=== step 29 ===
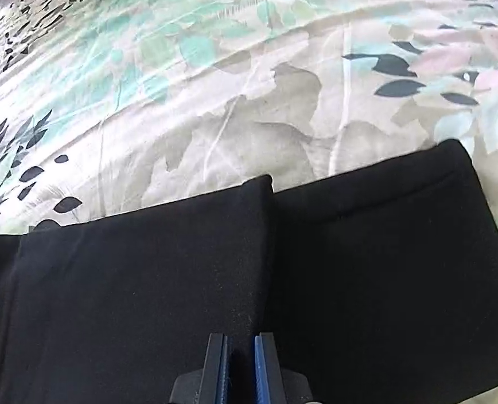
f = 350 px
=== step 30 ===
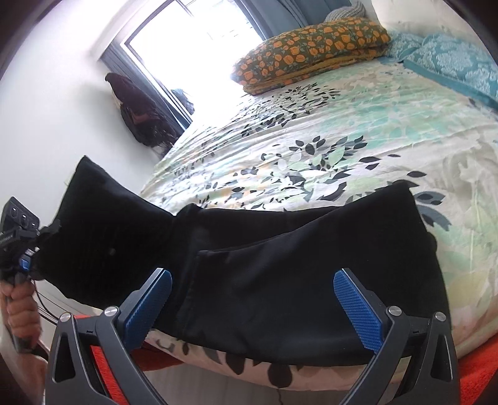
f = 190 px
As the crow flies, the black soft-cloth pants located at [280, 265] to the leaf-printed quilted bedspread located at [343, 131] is 33.2cm.
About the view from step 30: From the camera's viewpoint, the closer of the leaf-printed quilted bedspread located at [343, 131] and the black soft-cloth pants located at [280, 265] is the black soft-cloth pants.
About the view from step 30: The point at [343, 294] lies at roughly 9.5cm from the camera.
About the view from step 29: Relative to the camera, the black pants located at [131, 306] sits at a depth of 17.3cm.
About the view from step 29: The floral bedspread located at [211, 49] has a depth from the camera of 30.0cm.
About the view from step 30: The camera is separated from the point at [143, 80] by 191.3cm.
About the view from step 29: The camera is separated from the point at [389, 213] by 17.6cm.
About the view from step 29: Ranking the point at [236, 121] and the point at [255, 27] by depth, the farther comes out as the point at [255, 27].
